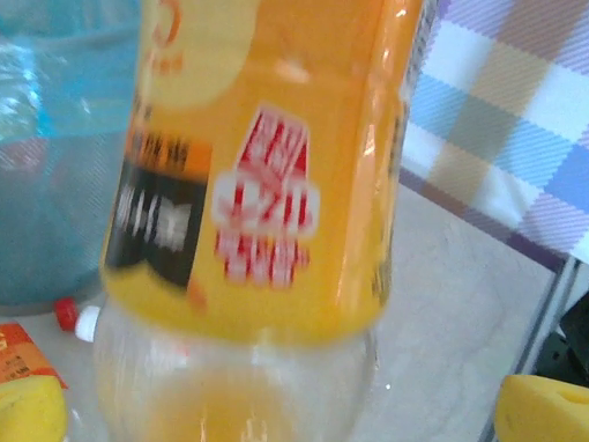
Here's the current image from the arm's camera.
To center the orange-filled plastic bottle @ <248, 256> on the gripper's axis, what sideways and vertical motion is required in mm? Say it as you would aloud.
five millimetres left; thirty-seven millimetres up

